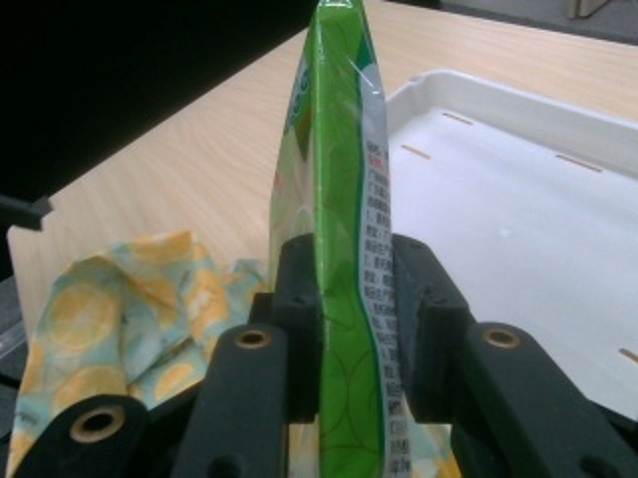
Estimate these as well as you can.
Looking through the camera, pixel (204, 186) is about 46 cm away.
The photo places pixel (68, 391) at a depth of 28 cm.
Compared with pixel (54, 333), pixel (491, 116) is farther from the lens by 9 cm.
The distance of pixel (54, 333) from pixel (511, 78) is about 45 cm.
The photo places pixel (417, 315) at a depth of 8 cm.
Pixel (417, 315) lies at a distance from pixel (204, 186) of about 41 cm.
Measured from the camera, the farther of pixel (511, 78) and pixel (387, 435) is pixel (511, 78).
